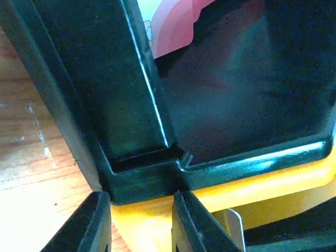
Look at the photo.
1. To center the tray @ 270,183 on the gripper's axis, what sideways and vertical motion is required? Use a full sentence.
The planar move that aligns the end effector with the tray @ 270,183 is 37 mm right and 10 mm up.
